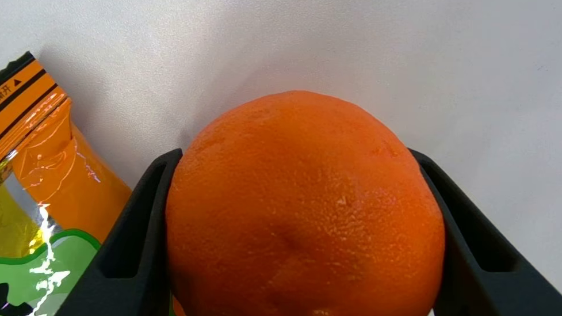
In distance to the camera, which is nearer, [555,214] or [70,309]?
[70,309]

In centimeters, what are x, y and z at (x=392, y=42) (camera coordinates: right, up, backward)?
(3.7, 3.8, -12.7)

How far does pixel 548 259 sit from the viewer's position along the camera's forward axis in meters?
0.167

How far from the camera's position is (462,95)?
136mm

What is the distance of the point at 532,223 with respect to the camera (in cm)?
15.9

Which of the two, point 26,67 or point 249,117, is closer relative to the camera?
point 249,117

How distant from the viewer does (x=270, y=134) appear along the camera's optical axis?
0.081 m

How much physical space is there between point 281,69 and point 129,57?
0.050 m

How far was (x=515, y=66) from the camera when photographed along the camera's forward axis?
0.134 meters

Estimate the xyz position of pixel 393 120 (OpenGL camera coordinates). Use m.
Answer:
(0.041, 0.014, -0.137)

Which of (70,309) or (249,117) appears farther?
(249,117)

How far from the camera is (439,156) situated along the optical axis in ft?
0.471

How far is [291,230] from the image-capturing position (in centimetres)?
7.3

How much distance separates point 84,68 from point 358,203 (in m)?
0.099

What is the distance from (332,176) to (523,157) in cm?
11.1

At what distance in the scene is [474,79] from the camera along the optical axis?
0.441ft

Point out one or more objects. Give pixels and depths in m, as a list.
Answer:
- orange [304, 229]: 0.072 m

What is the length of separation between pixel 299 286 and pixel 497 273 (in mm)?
40
